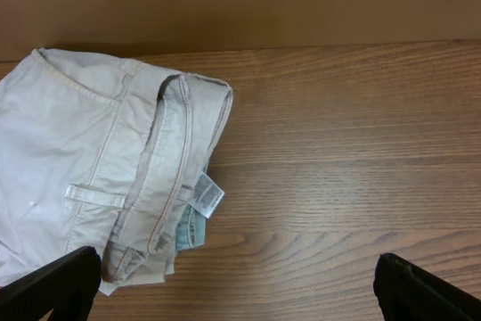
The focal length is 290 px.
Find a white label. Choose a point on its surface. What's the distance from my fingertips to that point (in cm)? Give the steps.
Where the fingertips would meet: pixel (237, 263), depth ≈ 9.5 cm
White label: pixel (207, 195), depth ≈ 32.8 cm
Forward = object depth - fingertip depth = 32.8 - 9.5 = 23.3 cm
Right of the fingertips ≈ -3.5 cm
Down from the fingertips ≈ 0.5 cm
Distance = √(forward² + right² + down²) = √(23.3² + (-3.5)² + 0.5²) = 23.6 cm
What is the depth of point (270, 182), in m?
0.374
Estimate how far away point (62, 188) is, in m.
0.278
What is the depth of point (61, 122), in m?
0.295
